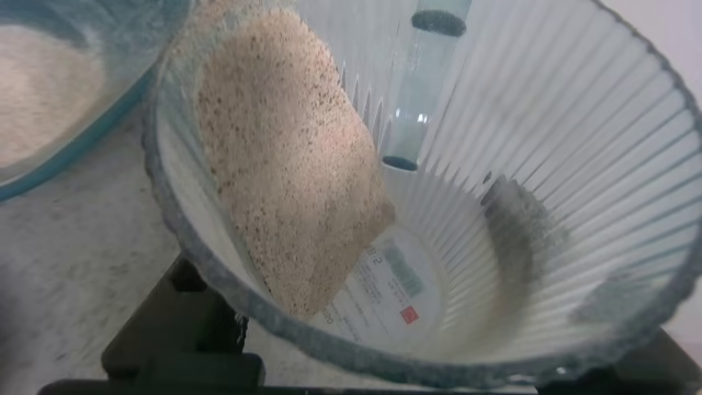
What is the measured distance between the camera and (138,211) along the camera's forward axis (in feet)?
0.773

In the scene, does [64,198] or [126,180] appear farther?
[126,180]

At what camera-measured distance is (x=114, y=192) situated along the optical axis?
229 millimetres

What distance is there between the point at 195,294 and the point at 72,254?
0.182m

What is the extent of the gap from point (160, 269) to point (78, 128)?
10.1cm

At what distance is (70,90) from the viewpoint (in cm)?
22.3

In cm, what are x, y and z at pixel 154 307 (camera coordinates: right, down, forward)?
(-4.1, 2.2, 7.4)

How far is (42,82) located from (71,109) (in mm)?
20

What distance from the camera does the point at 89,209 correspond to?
218 millimetres

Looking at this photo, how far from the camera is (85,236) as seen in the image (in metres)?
0.213

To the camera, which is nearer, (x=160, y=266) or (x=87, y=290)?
(x=87, y=290)

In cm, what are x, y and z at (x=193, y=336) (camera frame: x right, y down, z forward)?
(-3.0, 2.6, 6.9)

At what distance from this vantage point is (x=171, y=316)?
2.88 inches

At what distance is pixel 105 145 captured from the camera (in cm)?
23.2

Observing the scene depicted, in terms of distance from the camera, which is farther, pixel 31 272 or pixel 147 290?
pixel 147 290

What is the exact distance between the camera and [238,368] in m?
0.063

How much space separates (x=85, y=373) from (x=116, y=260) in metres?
0.064
